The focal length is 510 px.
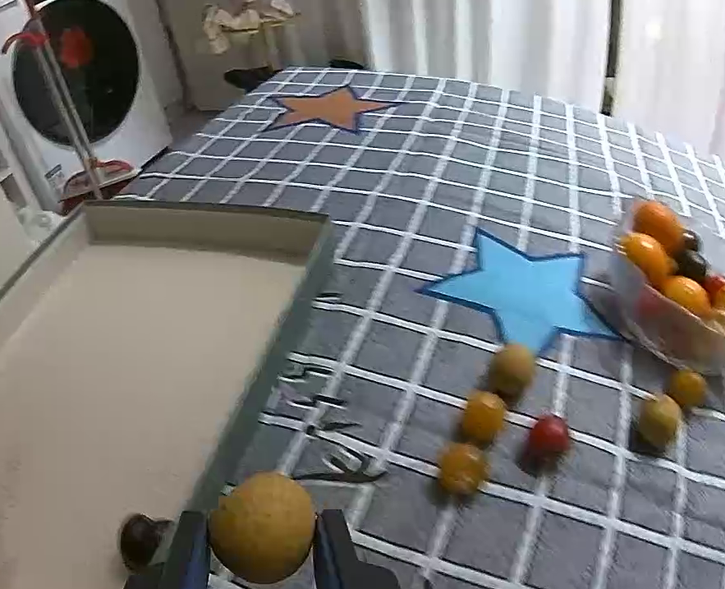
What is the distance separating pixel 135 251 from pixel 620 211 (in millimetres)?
391

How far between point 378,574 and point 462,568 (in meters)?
0.122

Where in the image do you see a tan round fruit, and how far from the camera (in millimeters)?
(262,527), 98 millimeters

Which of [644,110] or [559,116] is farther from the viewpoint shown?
[644,110]

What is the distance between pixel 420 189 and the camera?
402 millimetres

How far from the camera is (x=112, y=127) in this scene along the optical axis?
4.655 feet

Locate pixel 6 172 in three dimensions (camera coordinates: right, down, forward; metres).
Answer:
(-0.953, -0.399, 1.135)

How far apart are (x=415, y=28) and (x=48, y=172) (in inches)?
47.04

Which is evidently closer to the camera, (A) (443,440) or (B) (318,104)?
(A) (443,440)

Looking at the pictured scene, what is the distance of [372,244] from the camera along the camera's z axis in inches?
13.69

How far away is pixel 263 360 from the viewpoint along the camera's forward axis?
23.0cm

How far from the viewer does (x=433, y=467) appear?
0.731 ft

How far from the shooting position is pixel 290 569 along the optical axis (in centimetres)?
10.1

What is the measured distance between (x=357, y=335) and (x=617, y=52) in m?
1.478

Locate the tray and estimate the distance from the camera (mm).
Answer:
(206, 220), 336 mm

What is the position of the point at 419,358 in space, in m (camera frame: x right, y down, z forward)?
(0.031, 0.034, 0.271)

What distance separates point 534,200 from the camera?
1.293ft

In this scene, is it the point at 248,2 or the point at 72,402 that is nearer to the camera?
the point at 72,402

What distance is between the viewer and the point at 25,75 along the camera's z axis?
3.446 feet
